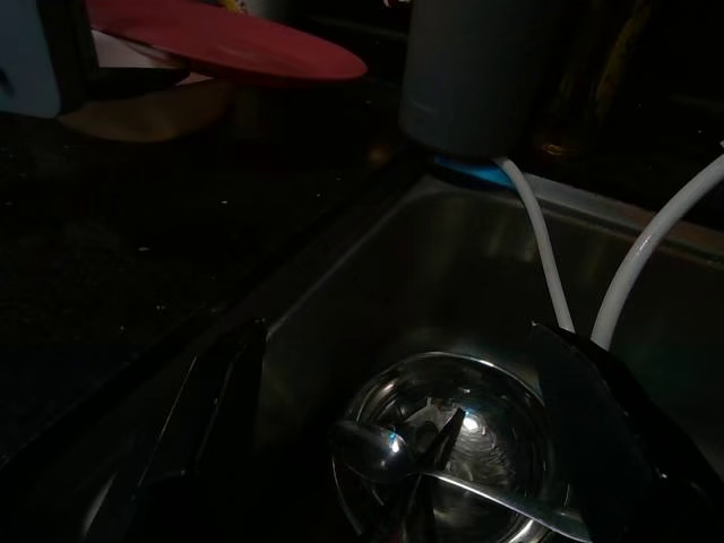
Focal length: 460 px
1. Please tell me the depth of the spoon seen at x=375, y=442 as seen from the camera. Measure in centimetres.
It's 34.6 centimetres away.
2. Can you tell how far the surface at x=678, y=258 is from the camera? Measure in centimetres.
37.0 centimetres or so.
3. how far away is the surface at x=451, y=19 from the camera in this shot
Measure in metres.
The surface at x=451, y=19 sits about 0.335 metres away.
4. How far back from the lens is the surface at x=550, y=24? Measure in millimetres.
I'd say 332 millimetres.
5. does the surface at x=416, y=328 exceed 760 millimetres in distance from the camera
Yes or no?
No.
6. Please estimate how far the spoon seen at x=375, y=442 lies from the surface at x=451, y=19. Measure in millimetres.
Roughly 321 millimetres.
